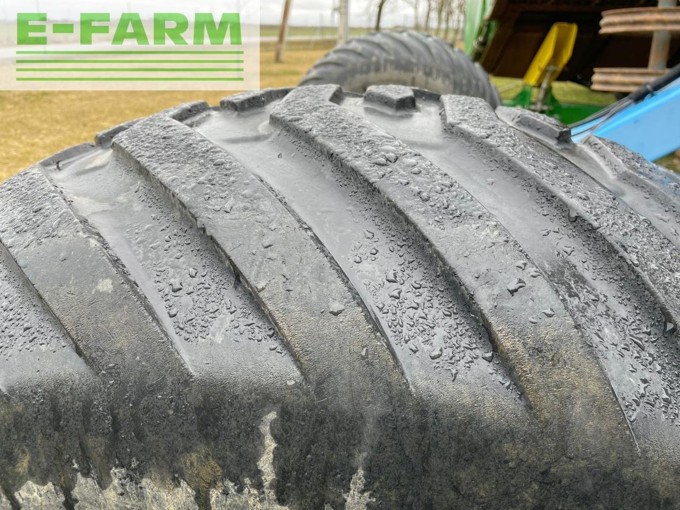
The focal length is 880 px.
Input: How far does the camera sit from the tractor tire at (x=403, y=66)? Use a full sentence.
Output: The depth of the tractor tire at (x=403, y=66) is 4550 mm.
